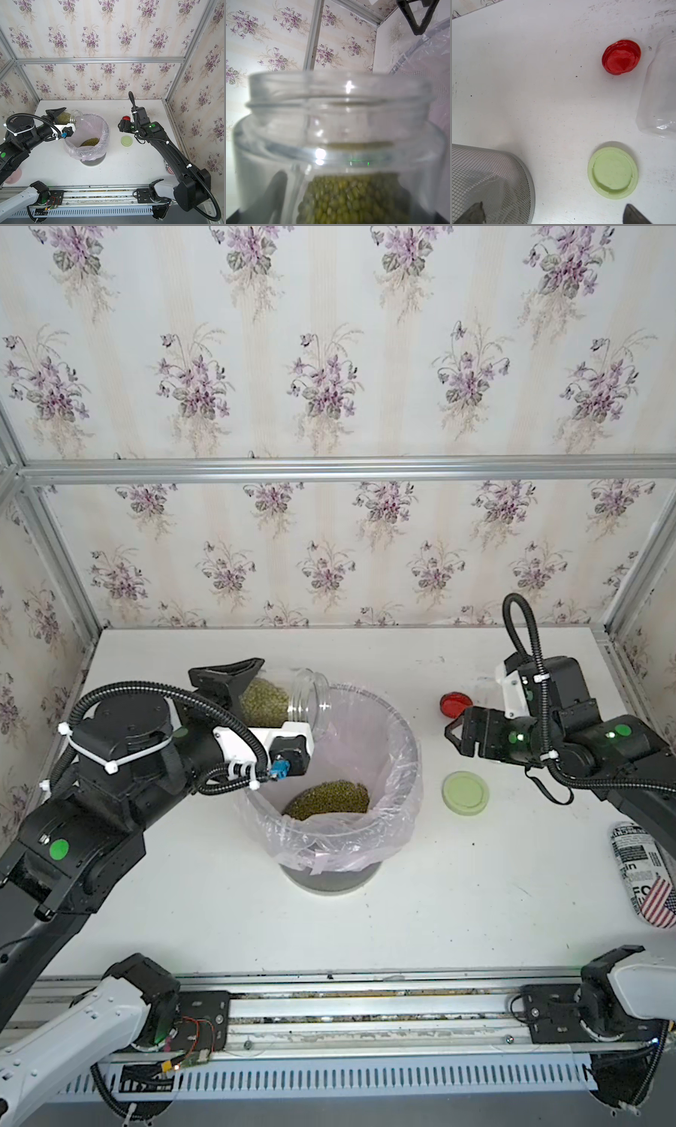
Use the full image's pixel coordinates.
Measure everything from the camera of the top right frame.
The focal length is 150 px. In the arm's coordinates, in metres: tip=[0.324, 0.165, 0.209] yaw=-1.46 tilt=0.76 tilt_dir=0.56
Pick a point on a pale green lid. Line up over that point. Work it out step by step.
Pale green lid: at (612, 172)
Spot straight below the gripper: (595, 178)
Error right in the picture ≈ 0.027 m
Error up in the picture ≈ 0.010 m
Picture right, in the arm's axes = (cos(yaw), sin(yaw)) = (cos(-1.46), sin(-1.46)) = (0.111, -0.994)
Picture up, in the arm's axes = (-sin(yaw), cos(yaw)) = (0.994, 0.111)
Move = error right * picture right + error up * picture up = 0.027 * (0.111, -0.994) + 0.010 * (0.994, 0.111) = (0.013, -0.026) m
Goal = tip + move = (0.324, 0.165) + (0.013, -0.026) = (0.337, 0.139) m
Length of the move = sqrt(0.013^2 + (-0.026)^2) = 0.029 m
Lined up before the move (within 0.02 m)? 0.029 >= 0.02, so no
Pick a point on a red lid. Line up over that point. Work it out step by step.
Red lid: at (621, 57)
Spot straight below the gripper: (595, 178)
Error right in the picture ≈ 0.058 m
Error up in the picture ≈ 0.207 m
Picture right, in the arm's axes = (cos(yaw), sin(yaw)) = (cos(-1.46), sin(-1.46)) = (0.111, -0.994)
Picture up, in the arm's axes = (-sin(yaw), cos(yaw)) = (0.994, 0.111)
Move = error right * picture right + error up * picture up = 0.058 * (0.111, -0.994) + 0.207 * (0.994, 0.111) = (0.212, -0.035) m
Goal = tip + move = (0.324, 0.165) + (0.212, -0.035) = (0.536, 0.130) m
Length of the move = sqrt(0.212^2 + (-0.035)^2) = 0.215 m
Lined up before the move (within 0.02 m)? 0.215 >= 0.02, so no
